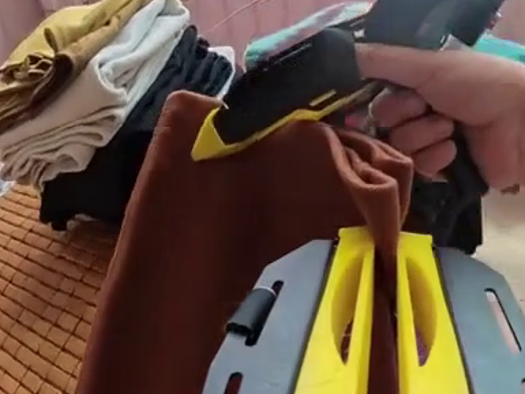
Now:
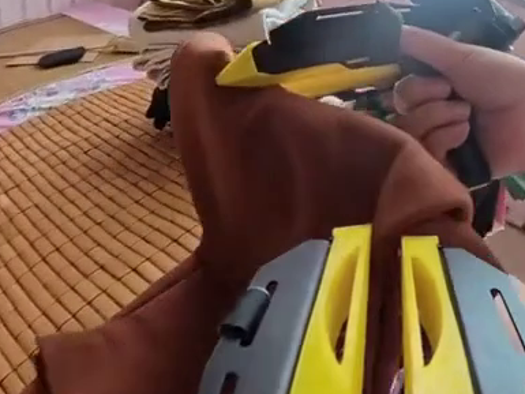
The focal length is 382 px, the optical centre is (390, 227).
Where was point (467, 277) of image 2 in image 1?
moved
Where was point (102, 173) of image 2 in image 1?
[23, 318]
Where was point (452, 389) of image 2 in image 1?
moved
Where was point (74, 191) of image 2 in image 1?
[4, 355]
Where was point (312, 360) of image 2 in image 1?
moved
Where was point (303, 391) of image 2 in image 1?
moved
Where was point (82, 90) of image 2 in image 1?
out of view
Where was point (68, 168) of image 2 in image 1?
out of view
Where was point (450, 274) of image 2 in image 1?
moved
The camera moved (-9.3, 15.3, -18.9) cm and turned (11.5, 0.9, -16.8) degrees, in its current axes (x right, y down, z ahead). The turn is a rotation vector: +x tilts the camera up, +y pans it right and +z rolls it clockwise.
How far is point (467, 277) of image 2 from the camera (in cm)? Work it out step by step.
In image 1: it moved, so can't triangulate
Depth ≈ 10.0 cm
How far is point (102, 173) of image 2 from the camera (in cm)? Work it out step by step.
In image 1: (23, 318)
Lens distortion: too large to triangulate
Depth ≈ 59.8 cm
